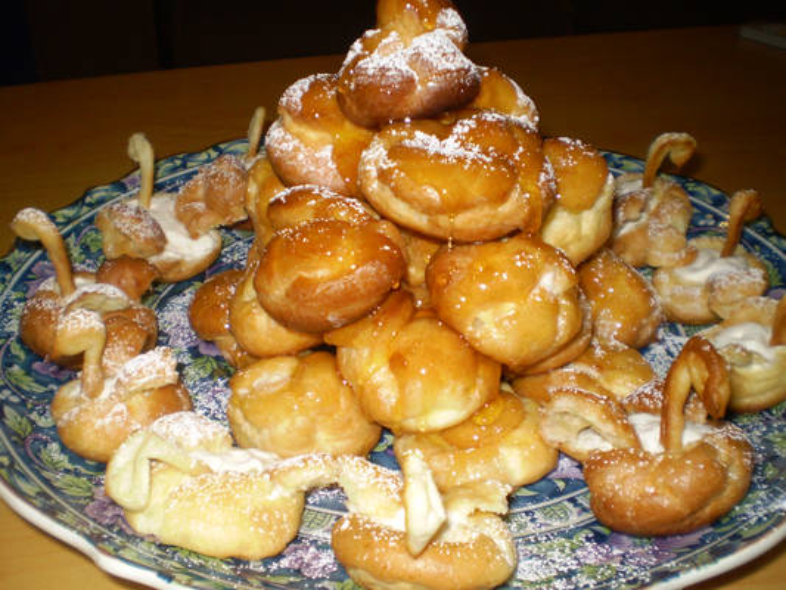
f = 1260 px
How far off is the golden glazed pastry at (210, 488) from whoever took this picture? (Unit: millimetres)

434 millimetres

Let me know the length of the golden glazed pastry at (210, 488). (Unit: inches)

2.7 inches

